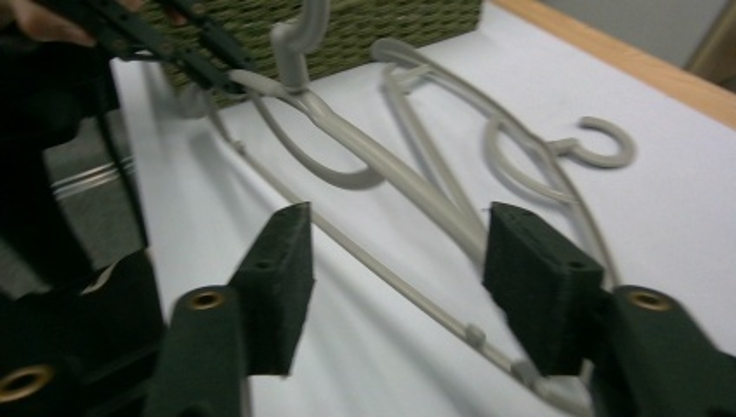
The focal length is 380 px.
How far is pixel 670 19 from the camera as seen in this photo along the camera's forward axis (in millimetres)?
1175

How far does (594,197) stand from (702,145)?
0.416 ft

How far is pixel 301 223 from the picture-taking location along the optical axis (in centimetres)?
9.1

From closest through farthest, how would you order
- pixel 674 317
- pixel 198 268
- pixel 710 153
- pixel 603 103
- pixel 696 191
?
pixel 674 317 < pixel 198 268 < pixel 696 191 < pixel 710 153 < pixel 603 103

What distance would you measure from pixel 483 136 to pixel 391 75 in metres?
0.12

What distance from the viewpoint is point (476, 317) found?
0.790ft

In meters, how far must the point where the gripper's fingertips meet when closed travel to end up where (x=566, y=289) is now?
0.05

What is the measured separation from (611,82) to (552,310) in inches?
16.47

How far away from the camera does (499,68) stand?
0.42 m

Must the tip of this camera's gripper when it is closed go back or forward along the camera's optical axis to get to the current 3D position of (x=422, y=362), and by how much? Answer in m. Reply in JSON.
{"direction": "forward", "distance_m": 0.112}

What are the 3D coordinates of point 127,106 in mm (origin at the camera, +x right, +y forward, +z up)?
(-259, 406, 111)

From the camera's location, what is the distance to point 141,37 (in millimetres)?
223

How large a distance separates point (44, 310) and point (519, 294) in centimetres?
39.7

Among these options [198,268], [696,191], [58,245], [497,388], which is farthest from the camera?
[58,245]

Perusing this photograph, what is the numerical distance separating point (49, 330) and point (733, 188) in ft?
1.83

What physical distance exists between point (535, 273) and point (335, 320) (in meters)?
0.18

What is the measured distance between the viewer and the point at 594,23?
4.490 ft

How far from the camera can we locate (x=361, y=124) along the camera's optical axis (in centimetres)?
37.0

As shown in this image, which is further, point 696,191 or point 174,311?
point 696,191

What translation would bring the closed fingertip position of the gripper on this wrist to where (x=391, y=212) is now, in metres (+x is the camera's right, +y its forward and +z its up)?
(0.011, 0.185, 0.006)

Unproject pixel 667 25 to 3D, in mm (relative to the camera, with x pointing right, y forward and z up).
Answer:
(957, 1190, 586)

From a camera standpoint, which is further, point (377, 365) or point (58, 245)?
point (58, 245)

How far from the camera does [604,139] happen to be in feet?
1.11

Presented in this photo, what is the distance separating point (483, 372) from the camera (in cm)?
21.9

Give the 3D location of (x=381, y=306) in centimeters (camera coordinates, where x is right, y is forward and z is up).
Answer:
(1.0, 24.8, -6.4)

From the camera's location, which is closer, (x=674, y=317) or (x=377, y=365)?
(x=674, y=317)

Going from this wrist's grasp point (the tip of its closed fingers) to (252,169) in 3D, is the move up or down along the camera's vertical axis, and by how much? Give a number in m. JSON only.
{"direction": "up", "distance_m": 0.044}
